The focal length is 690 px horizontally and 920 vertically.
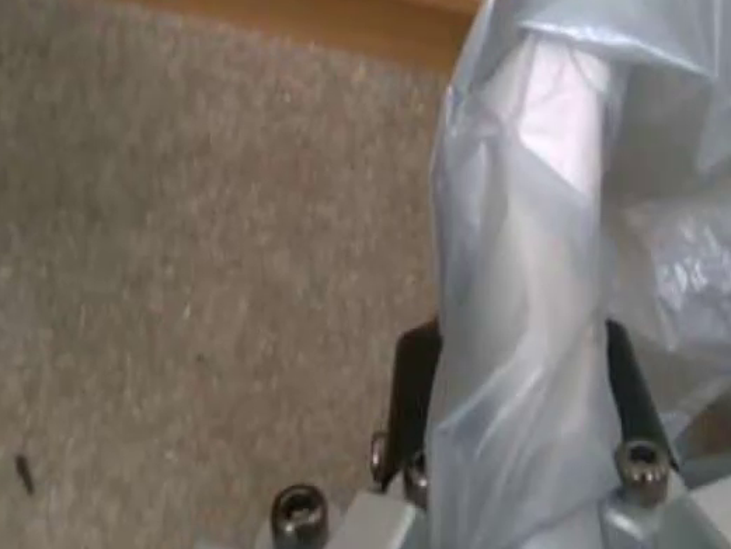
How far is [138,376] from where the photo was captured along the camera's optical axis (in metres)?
0.362

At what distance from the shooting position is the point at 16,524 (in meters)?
0.333

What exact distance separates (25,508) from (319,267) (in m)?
0.167

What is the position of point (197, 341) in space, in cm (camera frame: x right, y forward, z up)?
(-8.7, 37.3, -2.7)

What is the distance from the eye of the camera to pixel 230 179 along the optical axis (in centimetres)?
40.5

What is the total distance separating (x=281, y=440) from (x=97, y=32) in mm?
216

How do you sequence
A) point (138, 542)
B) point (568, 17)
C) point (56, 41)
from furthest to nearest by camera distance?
point (56, 41), point (138, 542), point (568, 17)

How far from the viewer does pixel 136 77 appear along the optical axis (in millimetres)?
417

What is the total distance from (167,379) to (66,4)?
0.190 m

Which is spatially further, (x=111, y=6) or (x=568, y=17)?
(x=111, y=6)

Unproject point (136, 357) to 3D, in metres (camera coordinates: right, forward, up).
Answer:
(-0.116, 0.366, -0.032)

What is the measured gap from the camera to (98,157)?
1.304 feet

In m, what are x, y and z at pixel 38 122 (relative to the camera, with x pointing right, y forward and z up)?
(-0.180, 0.399, 0.063)

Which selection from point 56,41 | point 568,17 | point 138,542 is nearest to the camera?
point 568,17

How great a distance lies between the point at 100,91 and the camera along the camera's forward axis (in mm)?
411

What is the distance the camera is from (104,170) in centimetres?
39.5

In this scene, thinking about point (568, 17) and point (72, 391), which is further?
point (72, 391)

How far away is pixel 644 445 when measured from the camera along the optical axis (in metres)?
0.101

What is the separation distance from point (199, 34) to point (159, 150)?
0.067m

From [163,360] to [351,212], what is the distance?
0.122 meters

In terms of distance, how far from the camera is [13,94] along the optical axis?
0.402 m

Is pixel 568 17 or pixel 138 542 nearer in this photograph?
pixel 568 17

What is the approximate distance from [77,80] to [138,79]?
3.2 centimetres
